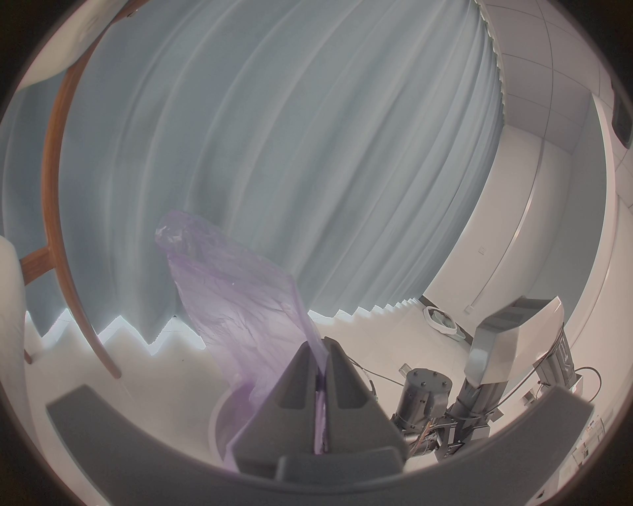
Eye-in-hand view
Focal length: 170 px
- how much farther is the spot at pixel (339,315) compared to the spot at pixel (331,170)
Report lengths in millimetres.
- 539 millimeters
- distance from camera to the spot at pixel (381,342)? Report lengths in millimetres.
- 906 millimeters
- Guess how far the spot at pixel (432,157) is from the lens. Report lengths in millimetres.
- 604 millimeters
